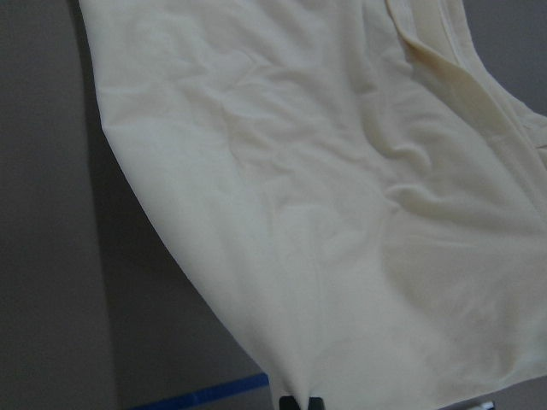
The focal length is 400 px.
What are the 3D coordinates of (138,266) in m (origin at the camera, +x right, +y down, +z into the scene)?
(-0.087, 0.037, 0.254)

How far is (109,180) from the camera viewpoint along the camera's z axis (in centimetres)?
24.8

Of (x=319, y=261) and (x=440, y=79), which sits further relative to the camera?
(x=440, y=79)

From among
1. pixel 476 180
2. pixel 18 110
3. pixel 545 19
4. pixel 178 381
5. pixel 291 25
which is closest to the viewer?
pixel 18 110

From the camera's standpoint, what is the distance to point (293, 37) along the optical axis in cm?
29.2

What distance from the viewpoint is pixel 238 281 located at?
0.530ft

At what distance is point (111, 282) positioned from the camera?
248 mm

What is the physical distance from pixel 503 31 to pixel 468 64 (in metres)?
0.058

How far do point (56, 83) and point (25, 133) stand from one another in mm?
36

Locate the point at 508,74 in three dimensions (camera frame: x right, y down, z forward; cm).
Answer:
(21.9, -12.4, 37.1)

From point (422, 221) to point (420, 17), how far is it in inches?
7.05

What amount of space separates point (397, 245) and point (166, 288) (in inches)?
6.61

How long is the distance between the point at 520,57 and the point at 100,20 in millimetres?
369

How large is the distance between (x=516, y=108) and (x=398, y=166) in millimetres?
154

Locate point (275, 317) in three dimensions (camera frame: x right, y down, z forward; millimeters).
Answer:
(1, 44, 159)

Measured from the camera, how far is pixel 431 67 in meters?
0.347

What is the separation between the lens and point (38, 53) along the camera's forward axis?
0.775ft

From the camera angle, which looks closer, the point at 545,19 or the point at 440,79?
the point at 440,79

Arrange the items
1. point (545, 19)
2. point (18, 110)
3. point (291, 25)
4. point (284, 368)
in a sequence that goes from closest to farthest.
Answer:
point (284, 368) → point (18, 110) → point (291, 25) → point (545, 19)

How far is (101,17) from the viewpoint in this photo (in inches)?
9.48

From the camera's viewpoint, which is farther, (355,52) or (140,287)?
(355,52)

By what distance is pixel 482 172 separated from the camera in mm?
333

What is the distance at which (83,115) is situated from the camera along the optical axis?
244 mm
